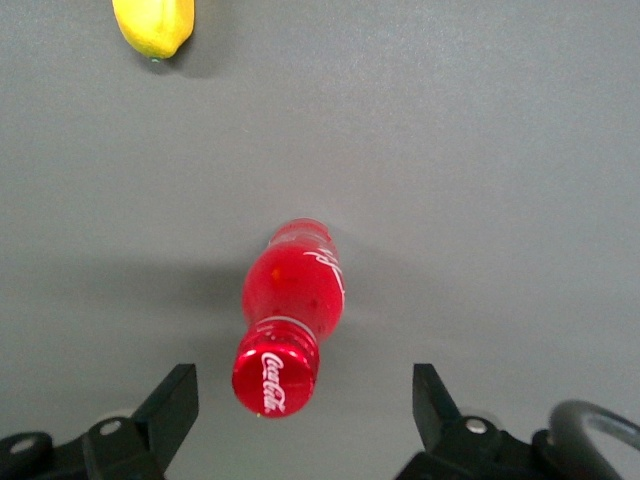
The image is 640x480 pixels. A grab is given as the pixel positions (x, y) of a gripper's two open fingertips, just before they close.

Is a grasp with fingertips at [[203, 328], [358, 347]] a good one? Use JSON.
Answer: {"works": true}

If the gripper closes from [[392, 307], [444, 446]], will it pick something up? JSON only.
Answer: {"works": false, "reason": "misses"}

